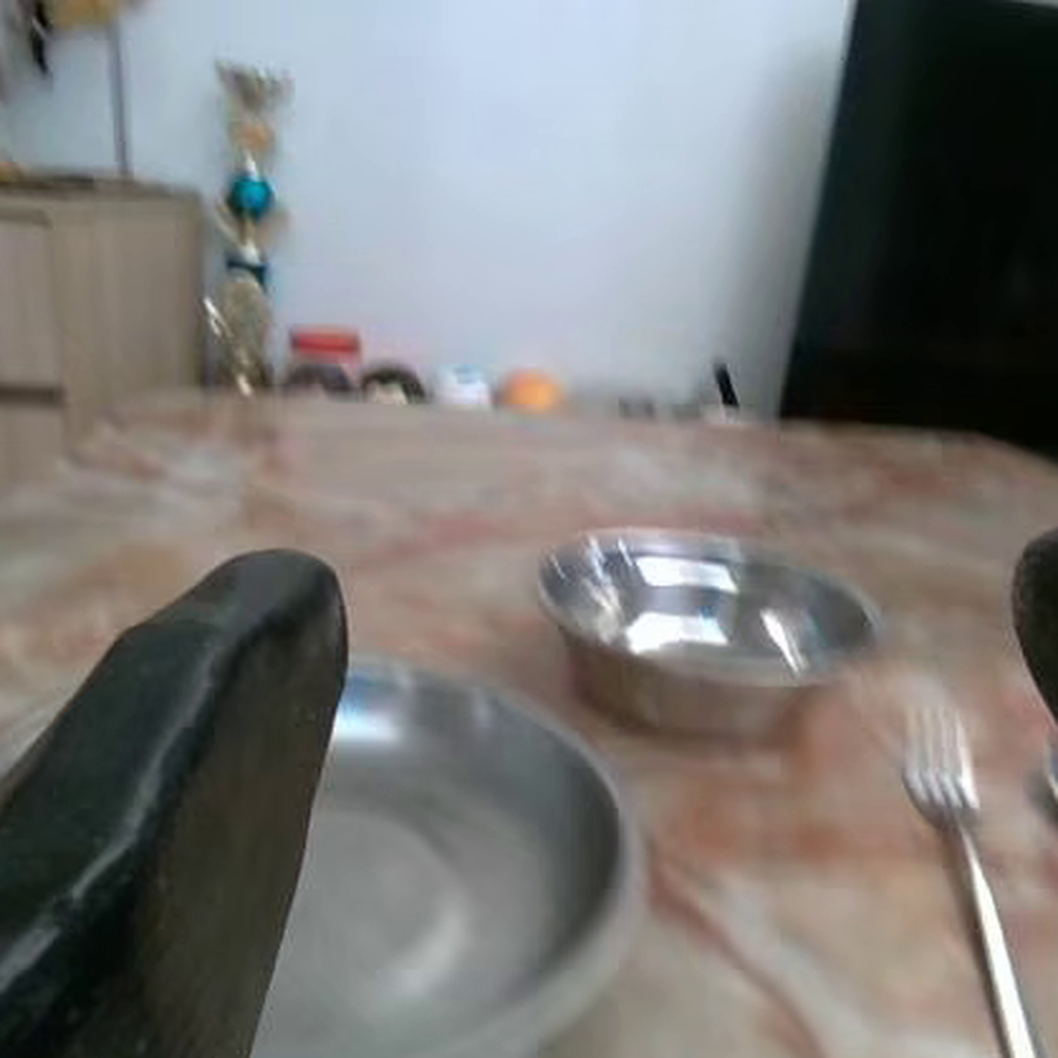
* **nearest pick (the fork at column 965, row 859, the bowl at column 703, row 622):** The fork
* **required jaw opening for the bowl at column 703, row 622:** 12 centimeters
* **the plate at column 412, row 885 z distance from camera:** 29 centimeters
